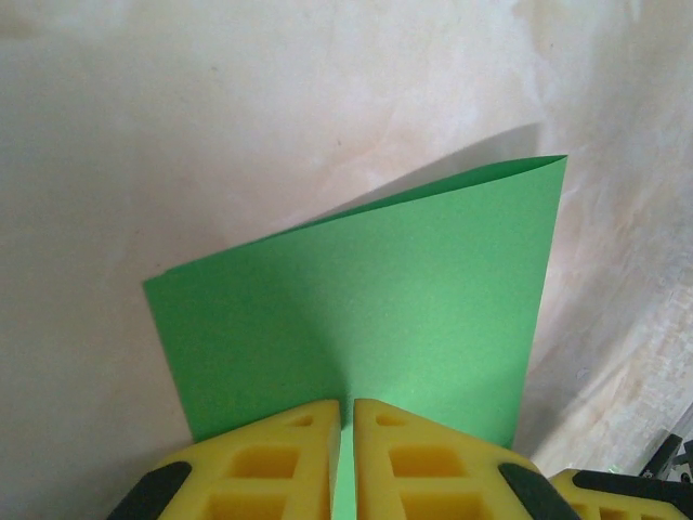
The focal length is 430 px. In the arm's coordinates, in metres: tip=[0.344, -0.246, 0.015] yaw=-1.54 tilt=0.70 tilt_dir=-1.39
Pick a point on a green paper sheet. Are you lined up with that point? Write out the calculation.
Green paper sheet: at (401, 298)
Where the gripper would land, going straight down: (339, 416)
Offset right in the picture ≈ 0.015 m
Offset up in the picture ≈ 0.026 m
Picture right, in the arm's axes = (cos(yaw), sin(yaw)) = (cos(-1.54), sin(-1.54)) = (0.031, -1.000)
Picture up, in the arm's axes = (-sin(yaw), cos(yaw)) = (1.000, 0.031)
Move = offset right * picture right + offset up * picture up = 0.015 * (0.031, -1.000) + 0.026 * (1.000, 0.031) = (0.026, -0.014) m
Goal = tip + move = (0.344, -0.246) + (0.026, -0.014) = (0.370, -0.260) m
Distance to move = sqrt(0.026^2 + (-0.014)^2) = 0.030 m
Lined up (within 0.02 m)? 0.030 >= 0.02, so no
